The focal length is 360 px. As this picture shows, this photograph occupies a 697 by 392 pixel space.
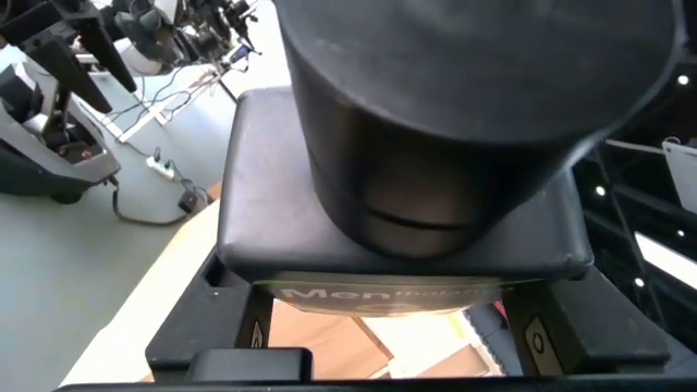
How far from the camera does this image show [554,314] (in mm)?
75

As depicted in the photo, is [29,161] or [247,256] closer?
[247,256]

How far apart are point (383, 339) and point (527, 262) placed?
2.625 feet

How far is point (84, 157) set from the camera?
1.356m

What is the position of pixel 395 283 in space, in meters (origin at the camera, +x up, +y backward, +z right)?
(-0.019, -0.077, 0.011)

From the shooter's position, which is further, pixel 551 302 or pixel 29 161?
pixel 29 161

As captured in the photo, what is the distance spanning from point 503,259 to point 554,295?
0.053 ft

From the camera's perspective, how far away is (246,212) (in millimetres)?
71

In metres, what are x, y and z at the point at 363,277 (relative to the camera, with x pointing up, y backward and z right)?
(-0.017, -0.071, 0.003)

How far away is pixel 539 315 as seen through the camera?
0.081 meters

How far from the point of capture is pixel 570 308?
0.073 meters

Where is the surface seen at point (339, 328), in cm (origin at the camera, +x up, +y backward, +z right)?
(-28.0, -74.3, -1.4)

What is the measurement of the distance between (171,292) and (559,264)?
0.980 metres

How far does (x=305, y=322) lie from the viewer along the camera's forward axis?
0.730 metres

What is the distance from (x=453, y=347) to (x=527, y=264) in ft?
2.737

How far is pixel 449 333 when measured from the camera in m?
0.787

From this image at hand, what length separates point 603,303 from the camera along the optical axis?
0.073 meters

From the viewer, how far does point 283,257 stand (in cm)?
6.8
